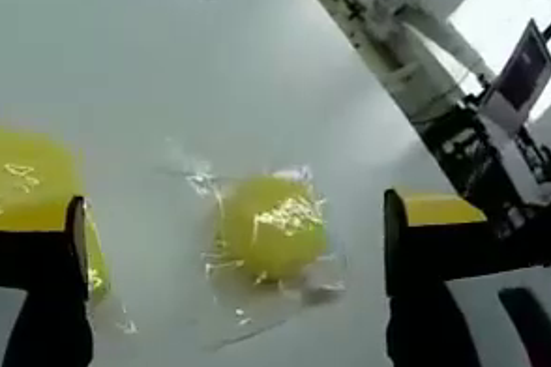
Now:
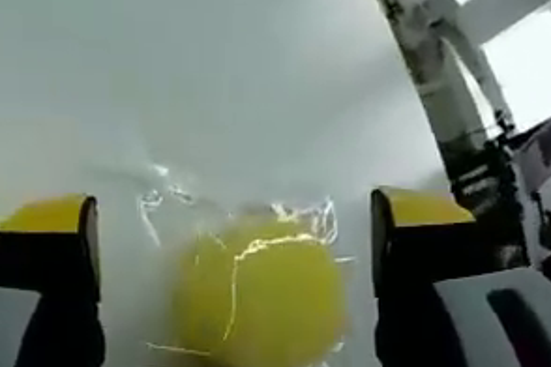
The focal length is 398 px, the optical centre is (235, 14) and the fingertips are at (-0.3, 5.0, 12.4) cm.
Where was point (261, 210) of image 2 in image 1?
[258, 175]
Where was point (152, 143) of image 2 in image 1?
[183, 144]
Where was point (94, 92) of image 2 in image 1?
[141, 122]
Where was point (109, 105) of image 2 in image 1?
[151, 128]
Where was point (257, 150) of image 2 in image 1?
[252, 140]
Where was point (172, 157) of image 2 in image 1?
[198, 151]
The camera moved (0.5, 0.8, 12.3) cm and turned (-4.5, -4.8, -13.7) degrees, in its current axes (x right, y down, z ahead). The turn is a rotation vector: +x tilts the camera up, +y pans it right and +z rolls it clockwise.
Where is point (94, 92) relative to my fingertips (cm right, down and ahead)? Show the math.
Match in image 1: (141, 122)
Lens distortion: small
Corrected for the turn = (141, 122) rotated by (4.5, 4.8, 13.7) degrees = (158, 67)
Parallax in x = 158 - 94 = 64 px
Pixels from centre = 158 - 235 = -77 px
Depth = (focal length × move right - pixels from centre × move ahead) / parallax = (398 × 0.5 - (-77) × 12.3) / 64 = (199 - (-947.1)) / 64 = 1146.1 / 64 = 17.9 cm
Right of the camera ≈ -6.8 cm
Down from the camera ≈ 3.8 cm
From the fingertips = (right, down, depth) - fingertips = (-6.8, 3.8, 17.9) - (-0.3, 5.0, 12.4) = (-6.5, -1.2, 5.5) cm
If I closed now, would that point be between the fingertips? no
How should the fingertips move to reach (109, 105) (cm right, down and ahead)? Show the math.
Match in image 1: (151, 128)
Lens distortion: small
Corrected for the turn = (151, 128) rotated by (4.5, 4.8, 13.7) degrees = (166, 75)
Parallax in x = 166 - 109 = 57 px
Pixels from centre = 166 - 235 = -69 px
Depth = (focal length × move right - pixels from centre × move ahead) / parallax = (398 × 0.5 - (-69) × 12.3) / 57 = (199 - (-848.7)) / 57 = 1047.7 / 57 = 18.4 cm
Right of the camera ≈ -6.2 cm
Down from the camera ≈ 4.5 cm
From the fingertips = (right, down, depth) - fingertips = (-6.2, 4.5, 18.4) - (-0.3, 5.0, 12.4) = (-5.9, -0.5, 6.0) cm
If I closed now, would that point be between the fingertips? no
